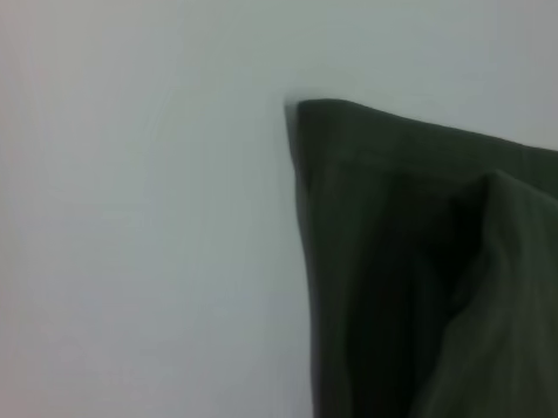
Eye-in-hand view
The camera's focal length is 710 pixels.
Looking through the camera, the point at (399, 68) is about 25.0 centimetres away.
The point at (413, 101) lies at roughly 24.9 centimetres from the camera.
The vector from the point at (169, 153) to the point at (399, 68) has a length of 9.7 centimetres.
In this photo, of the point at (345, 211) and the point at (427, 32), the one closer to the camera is the point at (345, 211).
